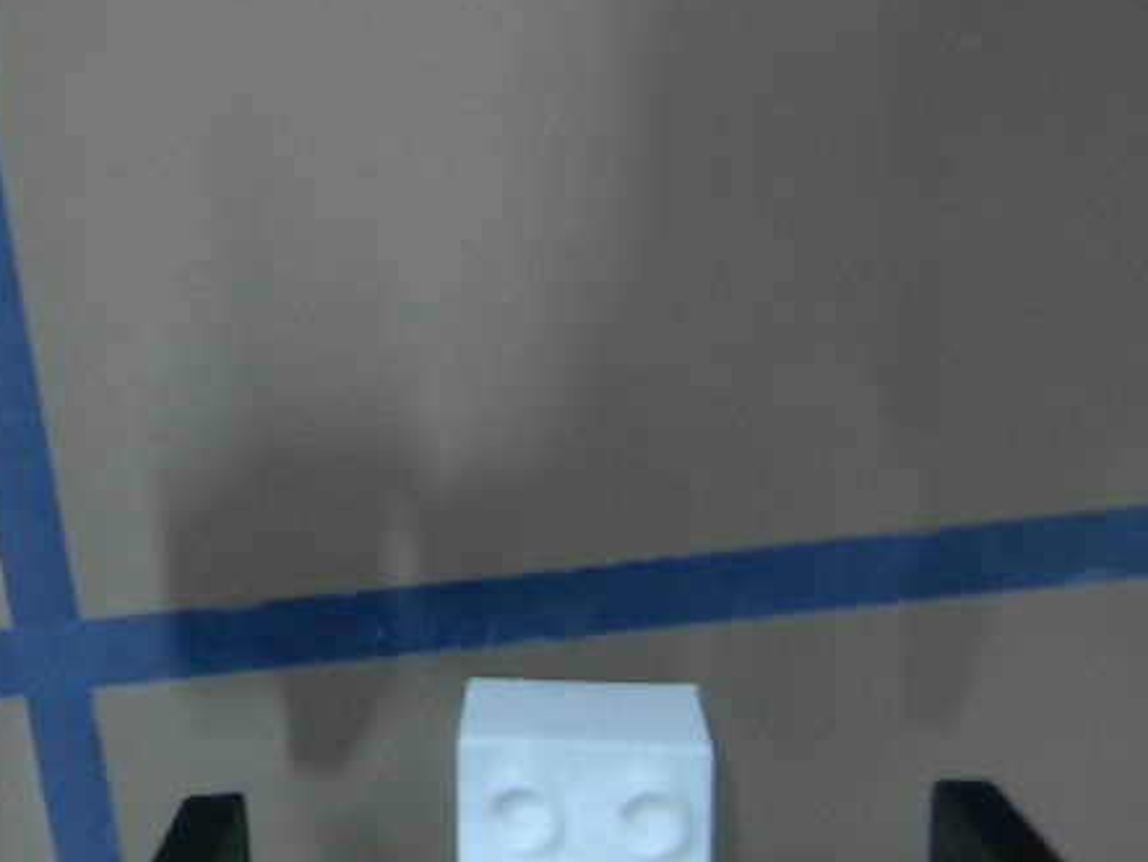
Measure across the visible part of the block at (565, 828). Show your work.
Real span ≈ 3.2 cm
Opposite edges: (457, 826), (714, 833)
Span in pixels = √((714 − 457)² + (833 − 826)²) = 257 px
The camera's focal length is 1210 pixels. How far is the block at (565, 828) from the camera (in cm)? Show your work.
Depth = focal length × real span ÷ span in pixels = 1210 × 3.2 ÷ 257 = 15.1 cm
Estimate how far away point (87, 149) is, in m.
0.163
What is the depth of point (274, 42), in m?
0.160
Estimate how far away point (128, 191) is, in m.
0.164
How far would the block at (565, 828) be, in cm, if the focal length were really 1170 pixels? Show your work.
Depth = focal length × real span ÷ span in pixels = 1170 × 3.2 ÷ 257 = 14.6 cm
